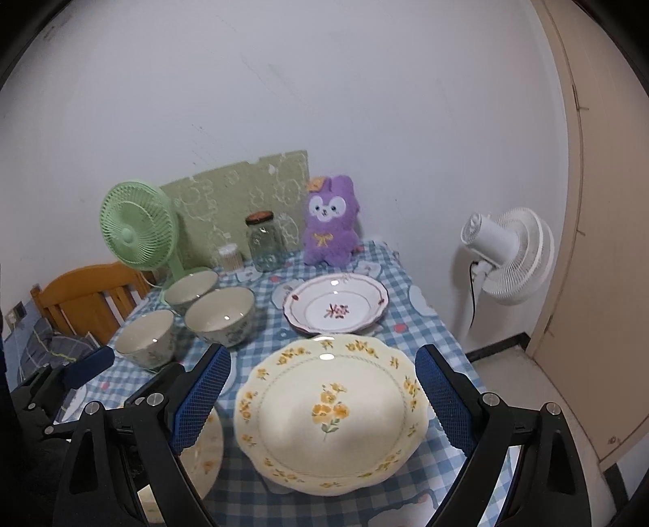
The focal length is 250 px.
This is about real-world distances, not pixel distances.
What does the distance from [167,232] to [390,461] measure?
21.16 inches

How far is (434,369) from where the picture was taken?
0.09 meters

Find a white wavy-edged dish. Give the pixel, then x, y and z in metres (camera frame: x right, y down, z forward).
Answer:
(337, 308), at (0.026, 0.052, 0.439)

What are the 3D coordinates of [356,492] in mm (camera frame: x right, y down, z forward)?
(32, 204, 173)

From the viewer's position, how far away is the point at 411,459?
0.19 metres

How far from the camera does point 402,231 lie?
70.3cm

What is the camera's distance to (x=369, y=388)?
279mm

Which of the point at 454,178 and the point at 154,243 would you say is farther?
the point at 454,178

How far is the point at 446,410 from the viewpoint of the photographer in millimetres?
77

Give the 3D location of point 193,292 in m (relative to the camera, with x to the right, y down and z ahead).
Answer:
(-0.283, 0.031, 0.497)

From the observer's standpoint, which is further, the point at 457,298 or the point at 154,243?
the point at 457,298

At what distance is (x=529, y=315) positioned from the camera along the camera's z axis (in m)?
0.96

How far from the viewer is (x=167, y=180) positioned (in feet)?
1.86

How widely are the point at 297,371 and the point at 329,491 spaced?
17.3 cm

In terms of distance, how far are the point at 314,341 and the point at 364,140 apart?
523 mm

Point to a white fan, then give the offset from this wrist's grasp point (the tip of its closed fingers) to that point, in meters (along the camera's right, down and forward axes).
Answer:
[507,256], offset (0.491, -0.098, 0.400)

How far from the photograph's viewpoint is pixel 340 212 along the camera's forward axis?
56.3cm

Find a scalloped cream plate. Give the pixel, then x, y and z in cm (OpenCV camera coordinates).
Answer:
(331, 414), at (1.0, 15.5, 25.7)

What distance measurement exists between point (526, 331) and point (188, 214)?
1625 millimetres

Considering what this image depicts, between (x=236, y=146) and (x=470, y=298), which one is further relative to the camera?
(x=470, y=298)
